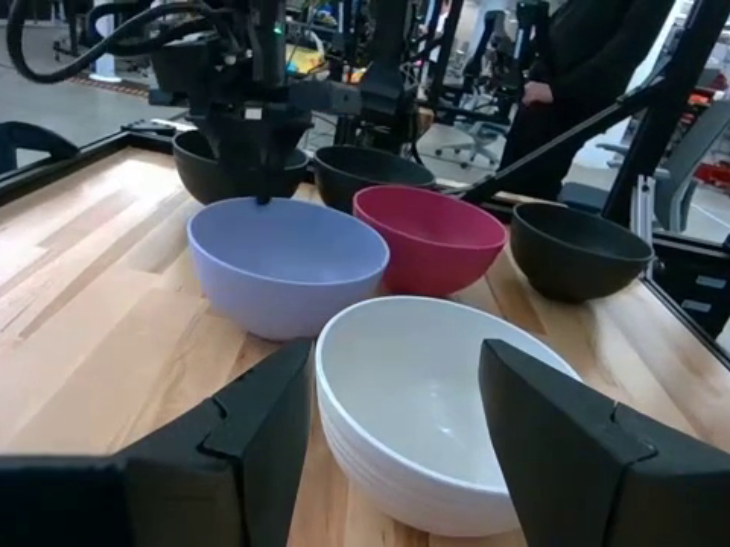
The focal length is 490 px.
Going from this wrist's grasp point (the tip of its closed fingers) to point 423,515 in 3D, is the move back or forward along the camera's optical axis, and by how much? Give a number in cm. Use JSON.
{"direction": "forward", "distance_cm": 11.0}

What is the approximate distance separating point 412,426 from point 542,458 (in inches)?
9.44

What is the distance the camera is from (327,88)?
358mm

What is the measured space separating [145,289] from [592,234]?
1.606ft

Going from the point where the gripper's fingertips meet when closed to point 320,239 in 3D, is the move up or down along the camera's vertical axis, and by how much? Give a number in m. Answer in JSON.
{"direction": "up", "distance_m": 0.051}

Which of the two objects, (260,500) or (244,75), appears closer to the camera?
(260,500)

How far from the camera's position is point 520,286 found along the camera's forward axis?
55.8 centimetres

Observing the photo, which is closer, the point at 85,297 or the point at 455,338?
the point at 455,338

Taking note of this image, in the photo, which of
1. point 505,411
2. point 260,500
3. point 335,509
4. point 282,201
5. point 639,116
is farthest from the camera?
point 639,116

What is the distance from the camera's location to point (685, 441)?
2.54 inches

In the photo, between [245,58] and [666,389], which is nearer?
[245,58]

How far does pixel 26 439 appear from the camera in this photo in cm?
25.4

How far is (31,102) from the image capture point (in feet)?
12.598

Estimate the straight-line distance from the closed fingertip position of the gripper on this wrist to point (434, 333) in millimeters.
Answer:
223

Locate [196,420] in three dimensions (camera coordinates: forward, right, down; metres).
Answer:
(0.068, -0.024, 0.021)

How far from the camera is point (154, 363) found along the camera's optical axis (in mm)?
325

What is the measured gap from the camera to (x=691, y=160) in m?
1.956

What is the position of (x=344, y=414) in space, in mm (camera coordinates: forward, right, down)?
(218, -9, 62)

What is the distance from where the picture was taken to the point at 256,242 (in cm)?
43.8

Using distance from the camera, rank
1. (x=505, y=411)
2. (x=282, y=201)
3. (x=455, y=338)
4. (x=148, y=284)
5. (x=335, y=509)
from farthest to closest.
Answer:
1. (x=282, y=201)
2. (x=148, y=284)
3. (x=455, y=338)
4. (x=335, y=509)
5. (x=505, y=411)

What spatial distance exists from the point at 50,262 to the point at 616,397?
479mm

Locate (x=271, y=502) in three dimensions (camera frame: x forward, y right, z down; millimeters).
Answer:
(72, -14, 34)

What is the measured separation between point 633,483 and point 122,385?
307 mm

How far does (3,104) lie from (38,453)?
14.651ft

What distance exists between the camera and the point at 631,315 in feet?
1.799

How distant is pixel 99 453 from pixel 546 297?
1.479 feet

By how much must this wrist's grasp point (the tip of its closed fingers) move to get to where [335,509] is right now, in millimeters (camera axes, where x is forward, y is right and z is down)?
(146, -25, 104)
